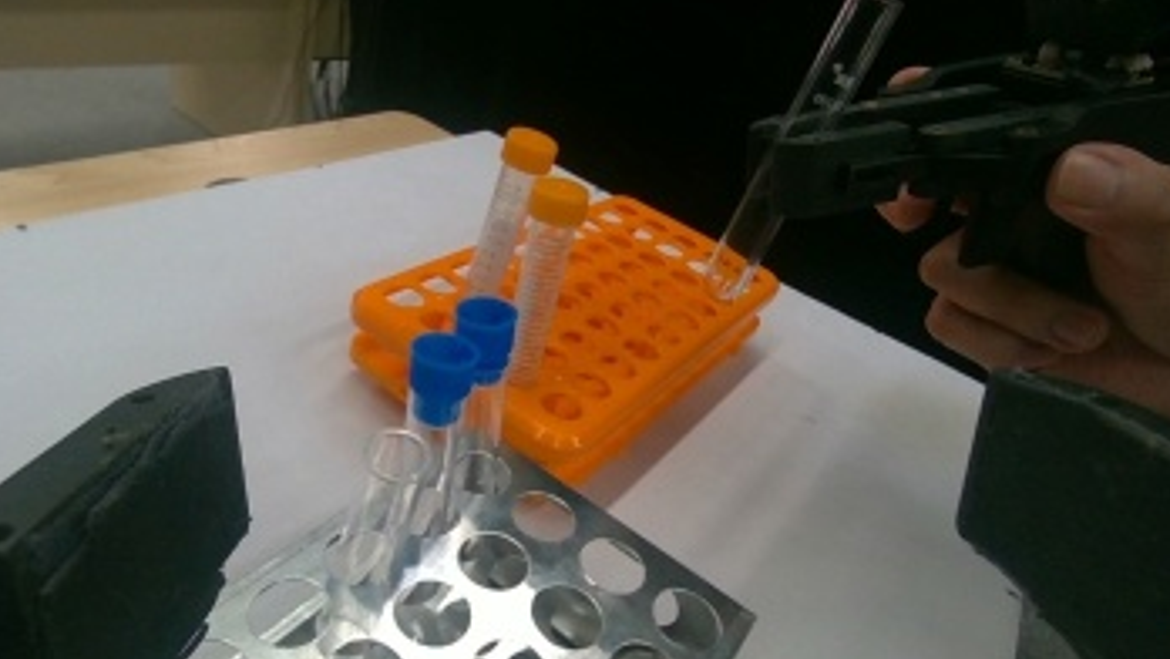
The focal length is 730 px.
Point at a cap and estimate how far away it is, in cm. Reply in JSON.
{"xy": [442, 354], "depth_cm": 17.4}
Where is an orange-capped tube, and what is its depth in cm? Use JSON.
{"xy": [563, 196], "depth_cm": 24.9}
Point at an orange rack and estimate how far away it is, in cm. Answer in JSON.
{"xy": [647, 331], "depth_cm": 35.7}
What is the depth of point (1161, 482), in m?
0.067
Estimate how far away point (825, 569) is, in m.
0.322
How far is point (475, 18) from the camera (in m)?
1.408
